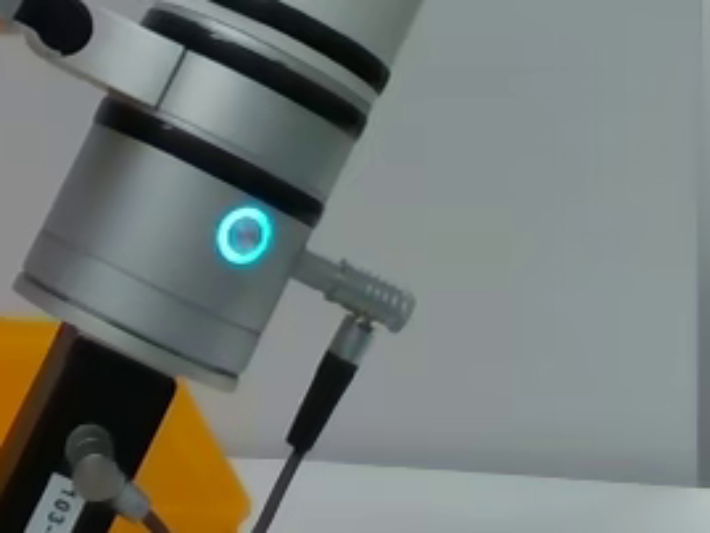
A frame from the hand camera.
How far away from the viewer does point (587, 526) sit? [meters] about 0.730 meters
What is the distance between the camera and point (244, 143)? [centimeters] about 36.2 centimeters
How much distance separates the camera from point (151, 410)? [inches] about 14.8 inches
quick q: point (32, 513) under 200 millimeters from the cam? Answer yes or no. no
